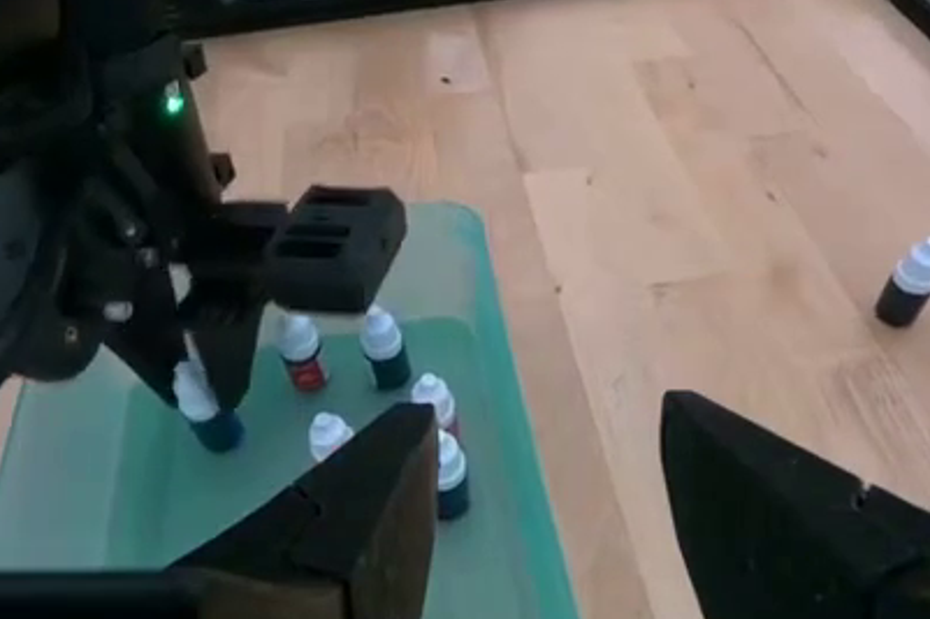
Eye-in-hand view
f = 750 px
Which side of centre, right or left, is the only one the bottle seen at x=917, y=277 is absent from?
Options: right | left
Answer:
left
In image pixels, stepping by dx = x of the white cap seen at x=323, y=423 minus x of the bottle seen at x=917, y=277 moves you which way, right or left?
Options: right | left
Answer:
left
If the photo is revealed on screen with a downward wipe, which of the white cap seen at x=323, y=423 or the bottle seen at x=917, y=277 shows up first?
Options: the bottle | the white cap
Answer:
the bottle
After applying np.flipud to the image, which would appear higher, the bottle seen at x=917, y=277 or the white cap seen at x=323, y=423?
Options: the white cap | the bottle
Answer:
the white cap
